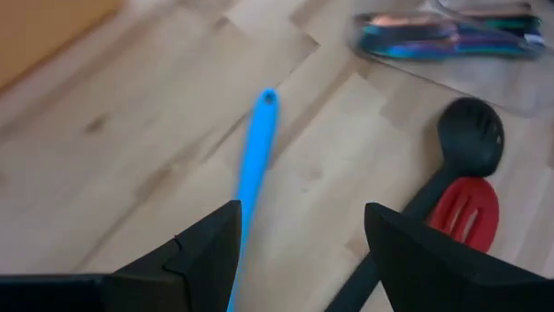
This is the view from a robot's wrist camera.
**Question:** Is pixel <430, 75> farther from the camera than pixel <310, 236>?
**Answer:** yes

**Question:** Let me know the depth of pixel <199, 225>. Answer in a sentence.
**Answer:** Measured from the camera, pixel <199, 225> is 8.3 centimetres away.

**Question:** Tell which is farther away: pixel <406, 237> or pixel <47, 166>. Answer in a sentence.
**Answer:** Of pixel <406, 237> and pixel <47, 166>, the one sitting further away is pixel <47, 166>.

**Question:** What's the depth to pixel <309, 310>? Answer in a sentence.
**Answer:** The camera depth at pixel <309, 310> is 24.4 centimetres.

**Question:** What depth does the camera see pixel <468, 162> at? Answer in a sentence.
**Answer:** The camera depth at pixel <468, 162> is 26.8 centimetres.

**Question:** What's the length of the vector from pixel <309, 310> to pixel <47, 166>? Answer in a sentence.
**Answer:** Pixel <309, 310> and pixel <47, 166> sit about 25.1 centimetres from each other.

